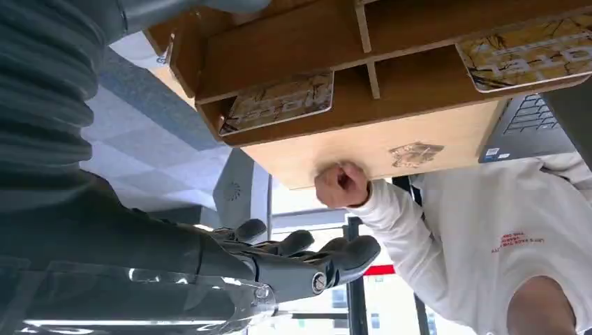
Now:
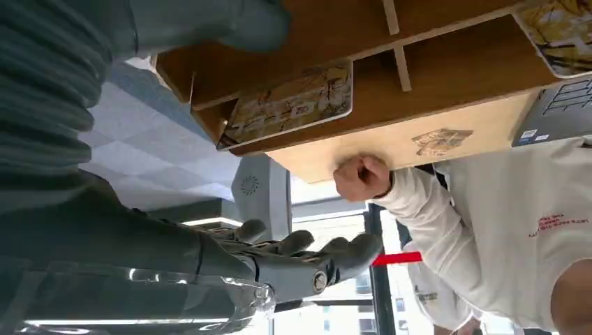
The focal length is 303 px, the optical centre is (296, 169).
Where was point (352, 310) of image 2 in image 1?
[327, 325]
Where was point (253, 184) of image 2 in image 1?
[235, 191]
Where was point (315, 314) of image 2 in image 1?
[290, 327]
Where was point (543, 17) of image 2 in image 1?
[475, 49]
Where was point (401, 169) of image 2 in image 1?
[378, 180]
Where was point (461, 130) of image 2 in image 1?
[433, 144]
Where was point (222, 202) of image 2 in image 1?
[202, 209]
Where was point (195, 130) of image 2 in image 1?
[179, 135]
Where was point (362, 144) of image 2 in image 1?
[342, 152]
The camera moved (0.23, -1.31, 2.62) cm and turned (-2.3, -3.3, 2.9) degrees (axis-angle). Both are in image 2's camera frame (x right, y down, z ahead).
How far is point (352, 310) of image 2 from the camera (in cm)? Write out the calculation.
Same point in image 1: (327, 325)
Lens distortion: small
Corrected for the turn = (327, 325) rotated by (2.3, 3.3, -2.9) degrees = (351, 309)
Shift in x = 351 - 352 = -1 px, too small to triangulate
Depth: about 374.7 cm
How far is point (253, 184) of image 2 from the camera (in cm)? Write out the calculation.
Same point in image 1: (235, 191)
Lens distortion: small
Corrected for the turn = (235, 191) rotated by (2.3, 3.3, -2.9) degrees = (254, 181)
Shift in y = 181 - 184 = -3 px, too small to triangulate
Depth: about 143.3 cm
